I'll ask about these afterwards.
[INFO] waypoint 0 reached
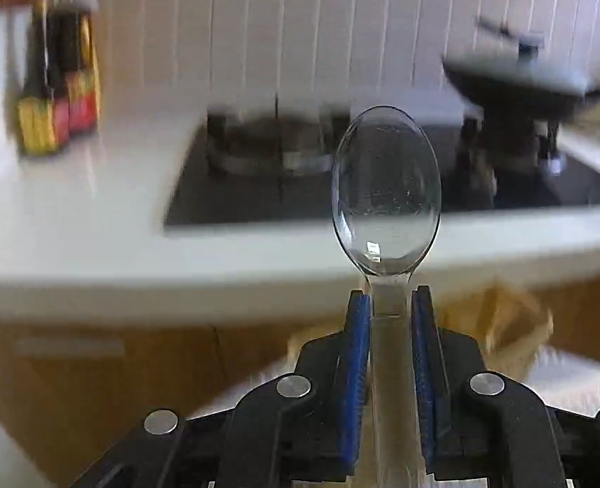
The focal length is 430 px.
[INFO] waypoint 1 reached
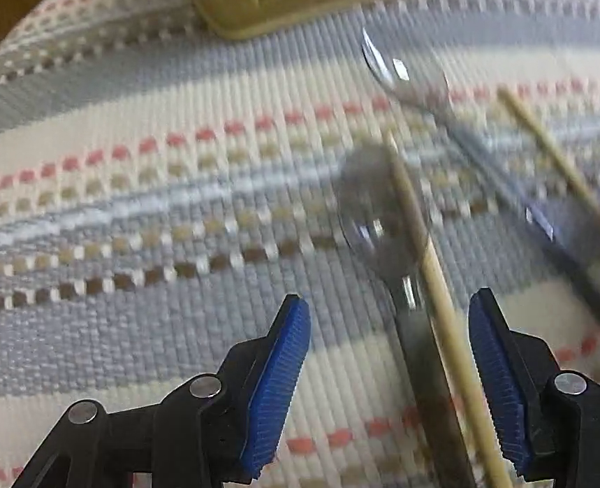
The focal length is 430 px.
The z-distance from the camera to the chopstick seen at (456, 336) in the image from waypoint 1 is 0.15 metres.
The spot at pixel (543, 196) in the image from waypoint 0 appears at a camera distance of 0.55 metres.
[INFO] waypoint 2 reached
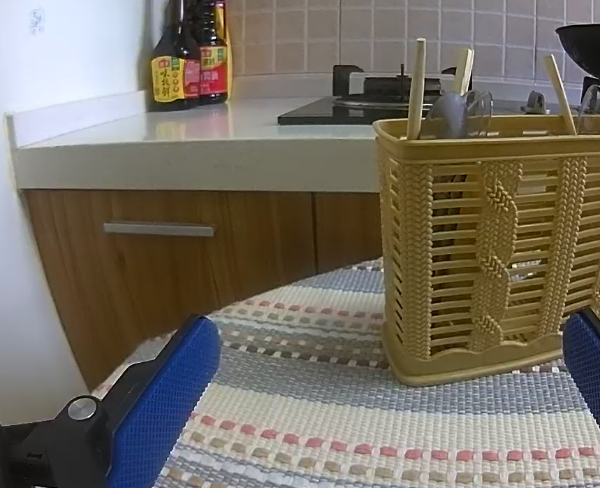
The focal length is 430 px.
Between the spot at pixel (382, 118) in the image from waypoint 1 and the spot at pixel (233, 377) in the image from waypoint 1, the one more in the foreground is the spot at pixel (233, 377) in the image from waypoint 1.
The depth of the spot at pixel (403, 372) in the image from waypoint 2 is 0.25 metres.
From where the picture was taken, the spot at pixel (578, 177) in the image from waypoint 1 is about 0.17 metres away.
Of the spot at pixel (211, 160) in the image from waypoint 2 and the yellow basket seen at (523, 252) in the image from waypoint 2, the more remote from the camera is the spot at pixel (211, 160) in the image from waypoint 2.
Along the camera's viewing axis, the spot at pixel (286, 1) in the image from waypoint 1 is 0.19 metres out.
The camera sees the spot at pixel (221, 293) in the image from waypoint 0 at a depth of 0.40 metres.
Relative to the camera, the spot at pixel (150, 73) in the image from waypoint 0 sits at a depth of 0.85 metres.
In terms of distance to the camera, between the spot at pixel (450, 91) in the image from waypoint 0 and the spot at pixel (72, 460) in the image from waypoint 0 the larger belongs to the spot at pixel (450, 91) in the image from waypoint 0.
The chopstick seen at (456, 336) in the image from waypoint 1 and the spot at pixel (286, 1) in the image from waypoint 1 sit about 0.17 metres from each other.
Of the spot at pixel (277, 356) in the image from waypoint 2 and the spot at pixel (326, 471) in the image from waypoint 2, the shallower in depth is the spot at pixel (326, 471) in the image from waypoint 2.
